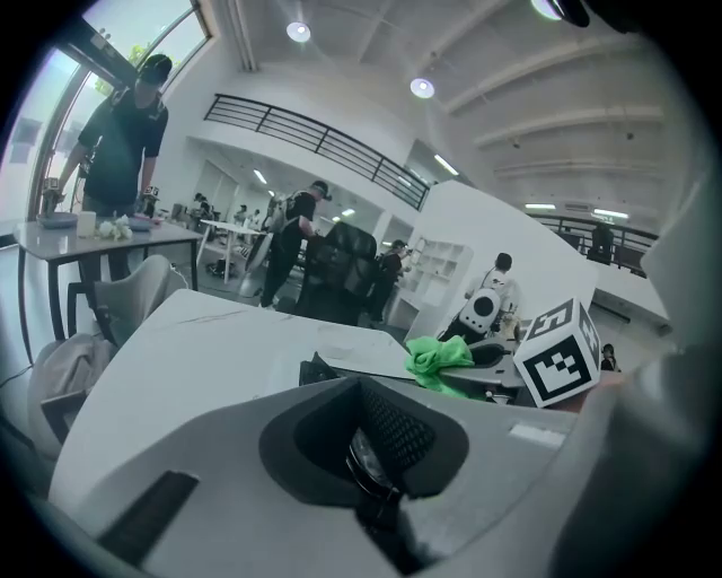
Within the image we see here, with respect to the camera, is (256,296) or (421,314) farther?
(421,314)

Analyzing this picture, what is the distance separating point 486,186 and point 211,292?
25.063ft

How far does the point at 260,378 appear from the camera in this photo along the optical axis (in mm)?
233

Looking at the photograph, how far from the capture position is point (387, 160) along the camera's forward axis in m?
3.636

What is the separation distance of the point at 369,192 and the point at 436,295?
2.817m

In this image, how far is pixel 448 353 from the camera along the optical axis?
21.5cm

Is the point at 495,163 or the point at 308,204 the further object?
the point at 495,163

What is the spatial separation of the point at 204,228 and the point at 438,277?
15.577 feet

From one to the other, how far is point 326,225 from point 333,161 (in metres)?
2.304

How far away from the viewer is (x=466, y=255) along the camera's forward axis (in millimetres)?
2523

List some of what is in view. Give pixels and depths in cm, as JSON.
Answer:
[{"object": "green cloth", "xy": [441, 359], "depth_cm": 21.5}]

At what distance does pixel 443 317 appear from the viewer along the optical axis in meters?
2.673

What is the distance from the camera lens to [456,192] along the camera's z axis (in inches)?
127.49

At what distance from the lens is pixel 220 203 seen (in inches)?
160.04

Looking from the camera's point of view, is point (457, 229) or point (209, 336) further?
point (457, 229)

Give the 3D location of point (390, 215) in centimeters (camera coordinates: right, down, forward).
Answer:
(80.0, -193.0, 405.3)

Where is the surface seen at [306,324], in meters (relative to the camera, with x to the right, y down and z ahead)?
(-0.148, 0.093, 0.464)

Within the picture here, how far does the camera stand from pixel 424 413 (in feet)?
0.211
